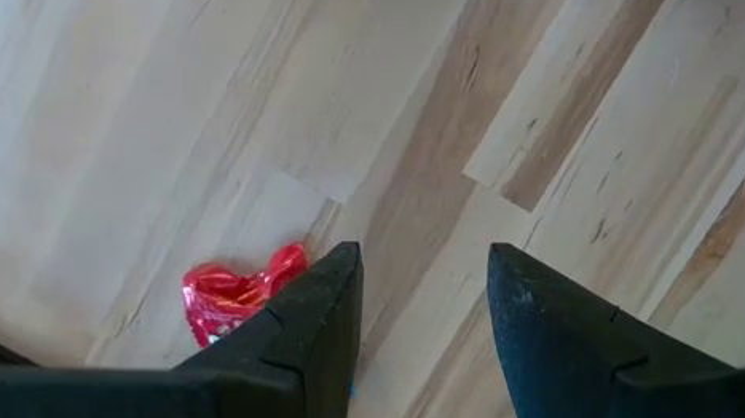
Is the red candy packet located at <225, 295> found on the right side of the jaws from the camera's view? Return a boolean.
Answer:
False
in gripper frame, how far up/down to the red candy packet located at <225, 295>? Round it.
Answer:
4 inches down
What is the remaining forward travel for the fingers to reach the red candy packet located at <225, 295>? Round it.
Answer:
5 inches
